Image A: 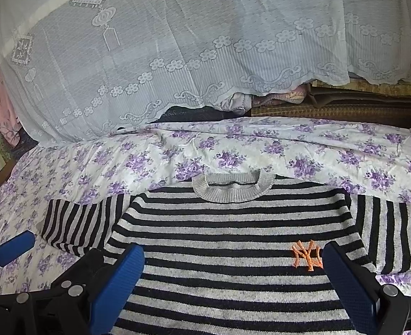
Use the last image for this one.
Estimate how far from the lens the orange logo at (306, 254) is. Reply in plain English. The camera sees the orange logo at (306, 254) at a depth of 25.8 centimetres.
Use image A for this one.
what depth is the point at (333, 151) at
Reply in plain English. The camera is separated from the point at (333, 151) by 37.8 centimetres.
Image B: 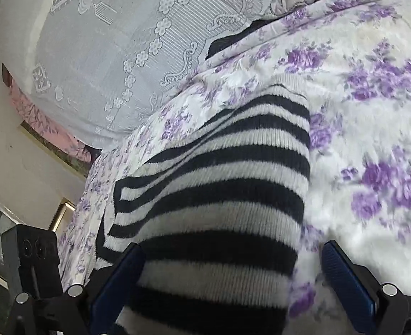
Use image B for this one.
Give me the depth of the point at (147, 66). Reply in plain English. Along the camera's viewing axis, the point at (147, 66) is 55.7 centimetres out.
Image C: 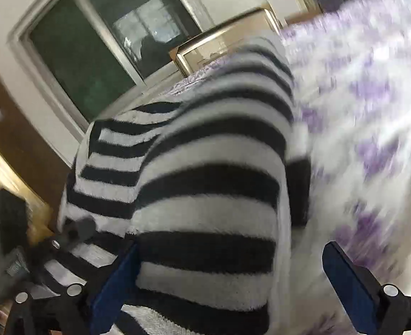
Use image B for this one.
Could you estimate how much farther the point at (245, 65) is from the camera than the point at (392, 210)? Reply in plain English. The front-to-back separation from the point at (392, 210) back to the point at (245, 65) is 20.7 centimetres.
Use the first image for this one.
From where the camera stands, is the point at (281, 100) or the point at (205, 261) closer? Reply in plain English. Comparing the point at (281, 100) with the point at (205, 261), the nearer to the camera is the point at (205, 261).
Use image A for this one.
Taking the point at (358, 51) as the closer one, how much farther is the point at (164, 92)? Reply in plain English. Depth-wise, the point at (164, 92) exceeds the point at (358, 51) by 26.0 centimetres.
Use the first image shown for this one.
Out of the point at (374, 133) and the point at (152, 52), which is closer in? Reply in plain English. Weighing the point at (374, 133) against the point at (152, 52) for camera distance, the nearer is the point at (374, 133).
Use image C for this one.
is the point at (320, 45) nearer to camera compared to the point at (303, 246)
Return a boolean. false
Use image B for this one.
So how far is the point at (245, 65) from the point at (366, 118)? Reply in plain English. The point at (245, 65) and the point at (366, 118) are 20.7 centimetres apart.
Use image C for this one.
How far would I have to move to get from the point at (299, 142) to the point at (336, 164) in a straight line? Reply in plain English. The point at (299, 142) and the point at (336, 164) sit about 5.3 centimetres from each other.
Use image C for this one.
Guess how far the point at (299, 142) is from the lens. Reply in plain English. The z-distance from the camera to the point at (299, 142) is 21.6 centimetres.
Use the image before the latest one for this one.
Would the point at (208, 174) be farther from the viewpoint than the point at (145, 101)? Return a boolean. false
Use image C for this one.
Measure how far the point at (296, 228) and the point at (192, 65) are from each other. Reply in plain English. The real-world distance between the point at (296, 228) and the point at (192, 65) is approximately 114.3 centimetres.
